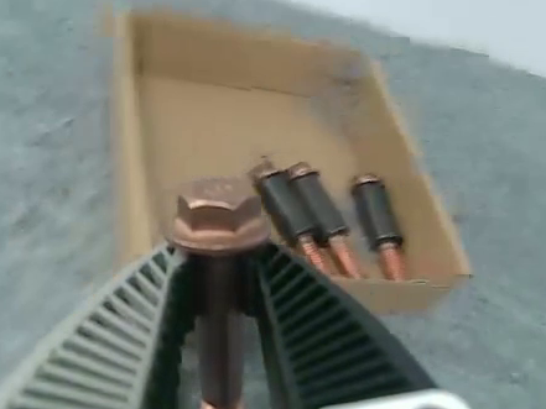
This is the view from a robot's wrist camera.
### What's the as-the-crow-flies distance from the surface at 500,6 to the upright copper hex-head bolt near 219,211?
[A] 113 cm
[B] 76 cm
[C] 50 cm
[C] 50 cm

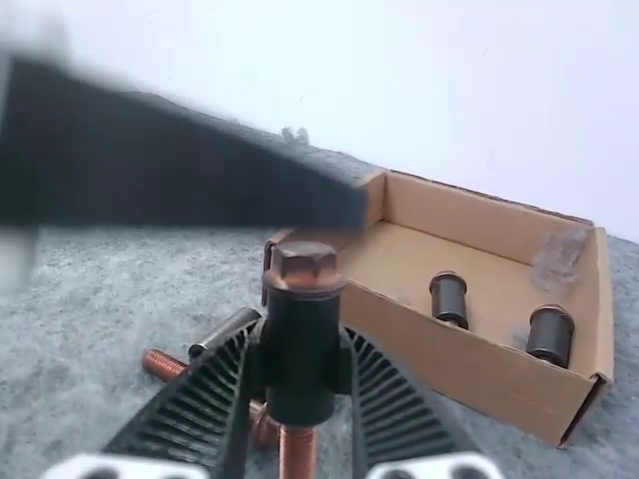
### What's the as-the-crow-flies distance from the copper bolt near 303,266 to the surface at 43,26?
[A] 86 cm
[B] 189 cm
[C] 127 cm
[A] 86 cm

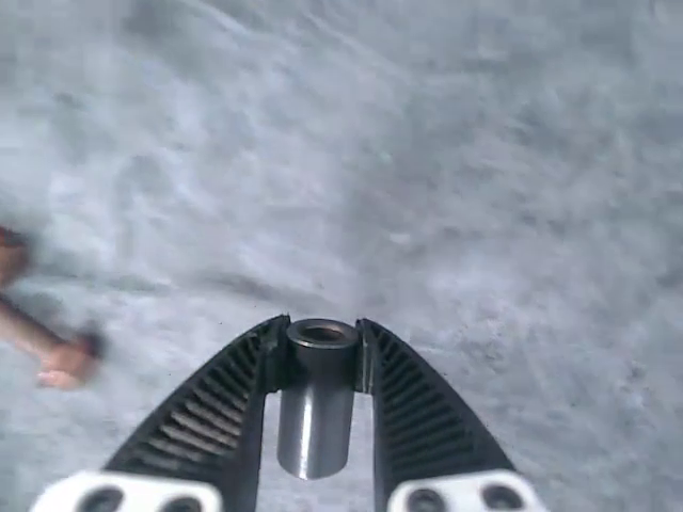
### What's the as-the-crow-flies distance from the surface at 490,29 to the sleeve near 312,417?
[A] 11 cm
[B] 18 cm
[A] 11 cm

